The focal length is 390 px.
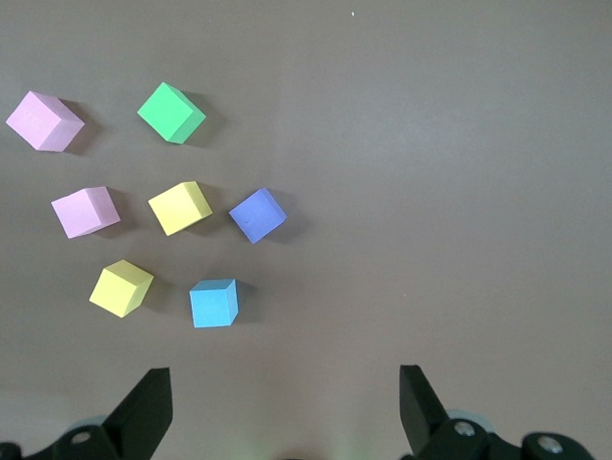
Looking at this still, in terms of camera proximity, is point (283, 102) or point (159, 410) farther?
point (283, 102)

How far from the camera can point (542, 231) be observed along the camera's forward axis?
0.622 metres

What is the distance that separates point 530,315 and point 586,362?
0.131 metres

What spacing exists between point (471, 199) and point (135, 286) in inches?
21.71

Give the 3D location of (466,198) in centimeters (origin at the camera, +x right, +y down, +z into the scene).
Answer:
(25.8, -5.1, 62.1)

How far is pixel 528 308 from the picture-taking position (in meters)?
0.643

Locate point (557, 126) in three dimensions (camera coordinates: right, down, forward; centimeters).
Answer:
(39.3, -16.2, 59.6)

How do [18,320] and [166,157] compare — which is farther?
[18,320]

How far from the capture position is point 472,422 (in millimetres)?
105

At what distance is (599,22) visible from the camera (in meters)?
0.571

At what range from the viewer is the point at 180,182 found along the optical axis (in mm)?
645

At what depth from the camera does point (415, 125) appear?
1.995 ft

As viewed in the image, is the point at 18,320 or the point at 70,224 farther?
the point at 18,320

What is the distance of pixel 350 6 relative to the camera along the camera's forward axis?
58.7 cm

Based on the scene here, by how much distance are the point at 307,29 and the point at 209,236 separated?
36.4 cm

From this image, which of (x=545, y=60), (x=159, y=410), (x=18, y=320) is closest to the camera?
(x=159, y=410)

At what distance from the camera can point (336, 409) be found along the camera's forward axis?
690mm

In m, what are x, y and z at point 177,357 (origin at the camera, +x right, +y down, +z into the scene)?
(-0.230, 0.227, 0.693)

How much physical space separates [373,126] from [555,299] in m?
0.419

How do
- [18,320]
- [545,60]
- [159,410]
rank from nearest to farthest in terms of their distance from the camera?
1. [159,410]
2. [545,60]
3. [18,320]

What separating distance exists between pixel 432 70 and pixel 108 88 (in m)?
0.516

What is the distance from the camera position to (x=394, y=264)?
644 millimetres

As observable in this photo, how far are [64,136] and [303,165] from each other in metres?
0.383
